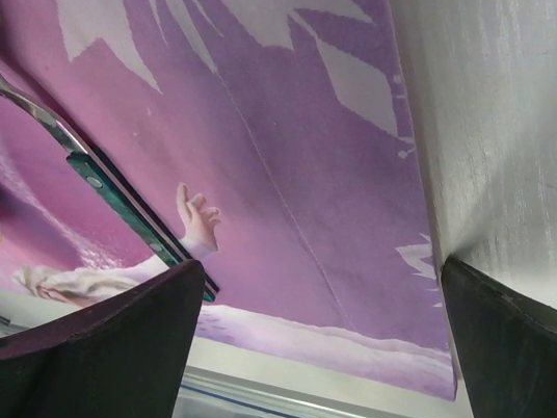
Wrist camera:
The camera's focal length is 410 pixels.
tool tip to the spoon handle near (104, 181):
10 centimeters
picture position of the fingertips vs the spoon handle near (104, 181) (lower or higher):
lower
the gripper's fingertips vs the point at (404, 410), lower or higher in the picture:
higher
